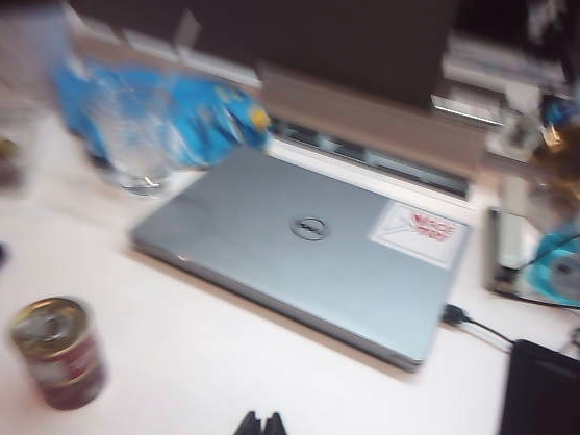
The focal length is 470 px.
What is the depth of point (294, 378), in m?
0.403
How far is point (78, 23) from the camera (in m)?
0.898
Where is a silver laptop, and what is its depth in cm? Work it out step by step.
Position in the image: (348, 260)
Edges: (189, 186), (444, 301)
Span in pixels = √((444 - 189)² + (301 - 186)²) = 280 px
Physical span ≈ 31.1 cm
Distance from the camera = focal length × physical span / span in pixels = 470 × 31.1 / 280 = 52.2 cm
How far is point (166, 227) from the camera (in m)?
0.497
